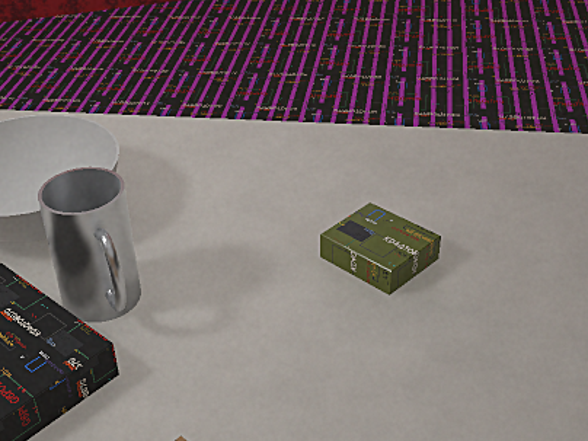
(1) Checking: how far is the bowl at pixel <13, 171> from my camera right now?
Solution: That's 87.7 cm.
(2) Checking: how far is the box at pixel <380, 248> from my camera right now?
Solution: That's 74.6 cm.
(3) Checking: how far is the spot at pixel <481, 90> from my camera right now?
Solution: That's 266.3 cm.
(4) Checking: how far is the spot at pixel <367, 255> from my camera right now?
Solution: That's 73.7 cm.
(5) Checking: how far is the mug at pixel <90, 242> from my camera right now?
Solution: That's 65.8 cm.
